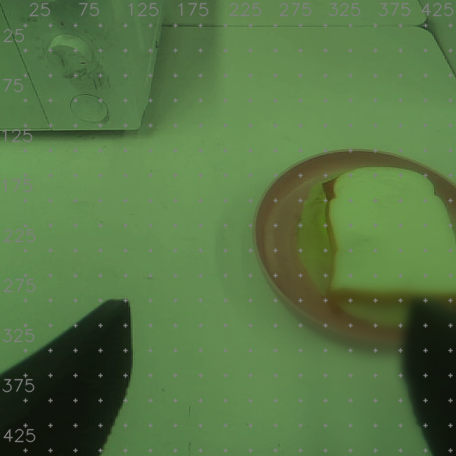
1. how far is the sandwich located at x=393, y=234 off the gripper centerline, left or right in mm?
Right by 106mm
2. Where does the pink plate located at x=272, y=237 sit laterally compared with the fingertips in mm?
Right by 8mm
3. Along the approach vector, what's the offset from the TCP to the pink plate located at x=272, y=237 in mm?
293mm
